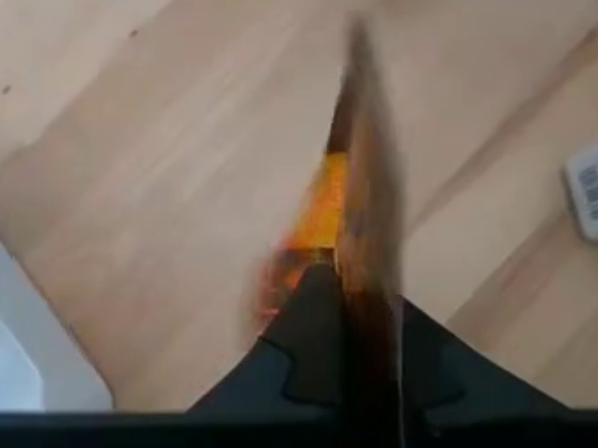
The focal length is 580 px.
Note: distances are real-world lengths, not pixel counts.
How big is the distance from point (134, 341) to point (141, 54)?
6.45 inches

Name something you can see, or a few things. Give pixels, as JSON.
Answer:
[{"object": "brown packet", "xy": [359, 188]}]

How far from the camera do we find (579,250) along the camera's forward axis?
0.974 feet

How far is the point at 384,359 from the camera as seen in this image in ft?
0.234

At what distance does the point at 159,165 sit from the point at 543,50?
218 millimetres

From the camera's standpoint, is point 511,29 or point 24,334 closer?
point 24,334

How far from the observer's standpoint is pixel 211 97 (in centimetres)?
32.3

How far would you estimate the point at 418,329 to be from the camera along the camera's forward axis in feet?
0.255

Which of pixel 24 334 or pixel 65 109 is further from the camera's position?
pixel 65 109

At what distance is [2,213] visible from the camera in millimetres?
328

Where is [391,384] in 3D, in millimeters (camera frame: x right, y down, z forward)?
(11, 19, 69)

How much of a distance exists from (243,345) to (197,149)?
4.34 inches

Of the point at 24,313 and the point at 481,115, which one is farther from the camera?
the point at 481,115

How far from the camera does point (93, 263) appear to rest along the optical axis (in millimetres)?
320

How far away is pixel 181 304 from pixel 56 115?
135 millimetres

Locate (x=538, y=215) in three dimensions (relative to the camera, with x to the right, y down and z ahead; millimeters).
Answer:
(122, -5, 300)

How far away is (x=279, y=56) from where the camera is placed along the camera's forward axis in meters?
0.322

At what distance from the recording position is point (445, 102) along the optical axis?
1.020ft
